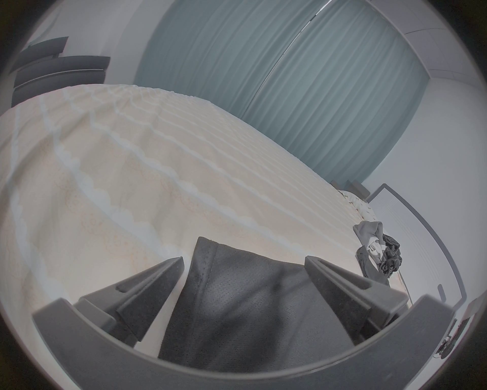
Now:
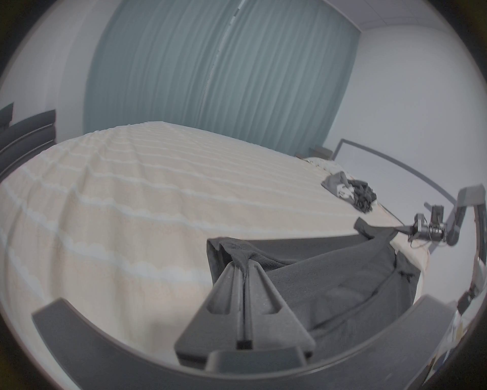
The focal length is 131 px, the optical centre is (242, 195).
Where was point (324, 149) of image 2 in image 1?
[362, 187]
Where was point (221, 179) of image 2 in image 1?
[245, 184]
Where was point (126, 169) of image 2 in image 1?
[129, 130]
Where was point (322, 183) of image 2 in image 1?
[354, 227]
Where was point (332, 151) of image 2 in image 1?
[370, 192]
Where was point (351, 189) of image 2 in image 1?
[383, 247]
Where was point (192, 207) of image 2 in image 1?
[179, 216]
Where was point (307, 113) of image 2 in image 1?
[358, 144]
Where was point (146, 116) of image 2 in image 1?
[195, 92]
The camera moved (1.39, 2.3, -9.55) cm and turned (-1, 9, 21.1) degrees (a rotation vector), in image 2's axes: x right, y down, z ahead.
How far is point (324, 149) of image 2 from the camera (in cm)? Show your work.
Match in image 1: (362, 187)
Lens distortion: too large to triangulate
Depth by eye ≈ 158.0 cm
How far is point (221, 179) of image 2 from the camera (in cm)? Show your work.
Match in image 1: (245, 184)
Lens distortion: small
Without the rotation = (245, 184) rotated by (1, -9, -21.1) degrees = (220, 185)
Shift in y = 185 − 179 = 6 px, too small to triangulate
Depth by eye ≈ 32.3 cm
